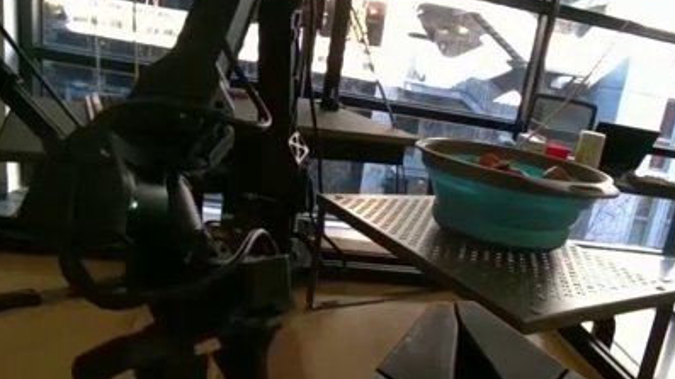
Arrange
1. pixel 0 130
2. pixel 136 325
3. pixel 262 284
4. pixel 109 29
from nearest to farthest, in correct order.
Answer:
1. pixel 262 284
2. pixel 136 325
3. pixel 0 130
4. pixel 109 29

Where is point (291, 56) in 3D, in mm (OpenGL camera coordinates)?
(-48, 145, -630)

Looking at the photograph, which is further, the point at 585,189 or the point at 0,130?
the point at 0,130

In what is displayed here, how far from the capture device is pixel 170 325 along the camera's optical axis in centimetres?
37.4

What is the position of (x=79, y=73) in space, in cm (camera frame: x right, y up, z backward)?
(-147.7, 66.1, -344.6)

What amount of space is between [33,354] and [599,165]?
2598mm

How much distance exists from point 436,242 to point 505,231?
65 millimetres

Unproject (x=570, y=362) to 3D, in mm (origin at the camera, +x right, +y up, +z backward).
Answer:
(268, -199, -595)

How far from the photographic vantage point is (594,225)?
359.6 cm

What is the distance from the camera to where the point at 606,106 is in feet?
11.649

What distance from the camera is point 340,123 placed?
129.7 centimetres

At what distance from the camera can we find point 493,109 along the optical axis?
350.4 cm

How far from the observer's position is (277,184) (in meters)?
0.702

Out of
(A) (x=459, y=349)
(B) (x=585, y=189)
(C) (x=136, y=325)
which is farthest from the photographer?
(C) (x=136, y=325)

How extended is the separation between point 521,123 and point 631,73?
845 mm

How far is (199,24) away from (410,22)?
313.0 cm

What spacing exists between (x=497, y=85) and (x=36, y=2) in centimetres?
271.5

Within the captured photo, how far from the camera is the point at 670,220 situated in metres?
3.611

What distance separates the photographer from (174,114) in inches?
16.30

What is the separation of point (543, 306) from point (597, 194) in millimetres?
132

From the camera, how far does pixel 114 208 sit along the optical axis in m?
0.342

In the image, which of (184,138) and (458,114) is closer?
(184,138)

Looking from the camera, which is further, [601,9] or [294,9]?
[601,9]
